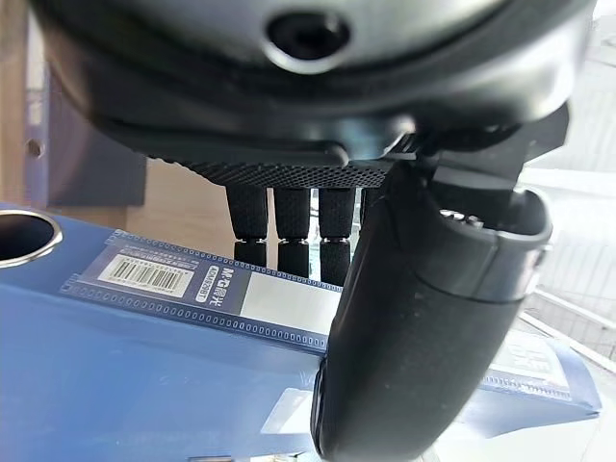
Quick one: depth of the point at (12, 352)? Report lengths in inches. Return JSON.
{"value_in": 3.9}

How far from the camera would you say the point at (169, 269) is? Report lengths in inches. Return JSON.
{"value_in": 4.2}

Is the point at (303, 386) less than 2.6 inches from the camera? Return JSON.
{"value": false}

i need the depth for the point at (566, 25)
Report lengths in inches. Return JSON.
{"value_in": 1.6}

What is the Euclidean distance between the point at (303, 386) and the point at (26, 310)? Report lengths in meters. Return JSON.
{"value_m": 0.096}

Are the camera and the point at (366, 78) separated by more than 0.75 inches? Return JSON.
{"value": true}

